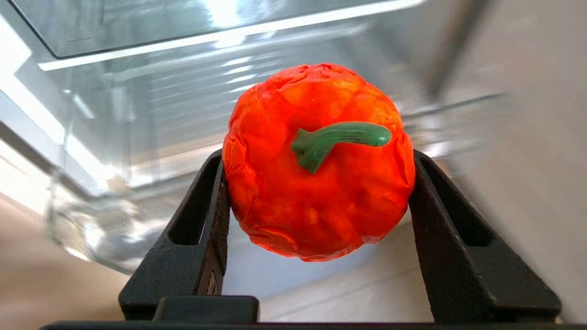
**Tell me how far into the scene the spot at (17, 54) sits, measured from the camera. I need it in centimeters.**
28.1 centimeters

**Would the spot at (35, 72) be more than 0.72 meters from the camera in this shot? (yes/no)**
no

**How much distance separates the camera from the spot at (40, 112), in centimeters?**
32.6 centimeters

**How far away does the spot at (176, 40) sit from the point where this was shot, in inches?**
12.4 inches

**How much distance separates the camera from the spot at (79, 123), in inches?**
14.4 inches

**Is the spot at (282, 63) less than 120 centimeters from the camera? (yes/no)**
yes

